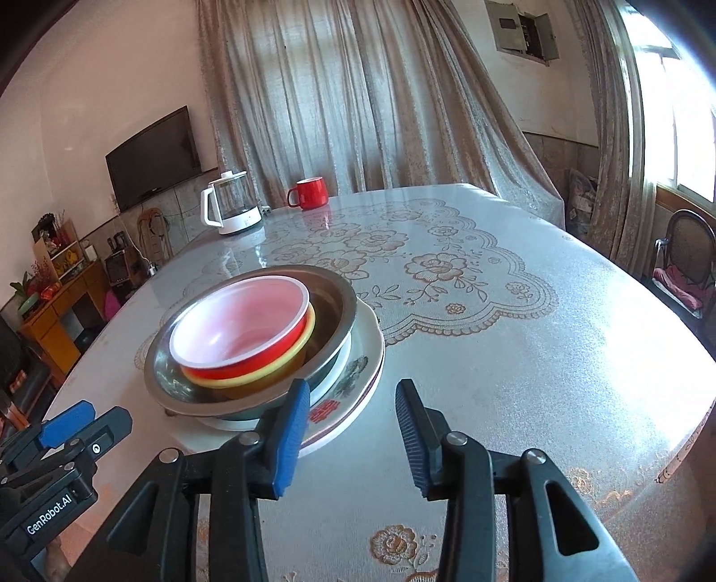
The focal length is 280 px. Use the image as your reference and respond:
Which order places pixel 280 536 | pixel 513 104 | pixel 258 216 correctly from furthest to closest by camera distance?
pixel 513 104 > pixel 258 216 > pixel 280 536

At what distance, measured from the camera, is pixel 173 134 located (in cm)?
146.0

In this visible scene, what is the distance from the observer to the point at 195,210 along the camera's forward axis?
6.170ft

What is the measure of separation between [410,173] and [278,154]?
36.68 inches

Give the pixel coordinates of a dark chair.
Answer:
(685, 255)

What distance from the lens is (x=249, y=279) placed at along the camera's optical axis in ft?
0.767

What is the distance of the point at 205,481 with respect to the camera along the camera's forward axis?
60 millimetres

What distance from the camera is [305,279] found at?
24.3 centimetres

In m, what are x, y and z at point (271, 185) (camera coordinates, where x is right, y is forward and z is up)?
(-0.585, 1.799, 0.933)

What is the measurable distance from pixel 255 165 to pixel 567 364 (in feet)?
6.821

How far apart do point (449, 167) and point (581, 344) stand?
173.4cm

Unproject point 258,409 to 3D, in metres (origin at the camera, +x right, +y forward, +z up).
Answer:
(-0.052, 0.141, -0.054)

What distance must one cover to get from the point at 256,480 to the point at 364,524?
0.109 m

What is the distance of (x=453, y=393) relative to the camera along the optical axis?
0.197m

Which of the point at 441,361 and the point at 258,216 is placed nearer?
the point at 441,361

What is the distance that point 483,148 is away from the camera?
139.5cm

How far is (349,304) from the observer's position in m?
0.193

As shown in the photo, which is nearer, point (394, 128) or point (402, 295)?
point (402, 295)
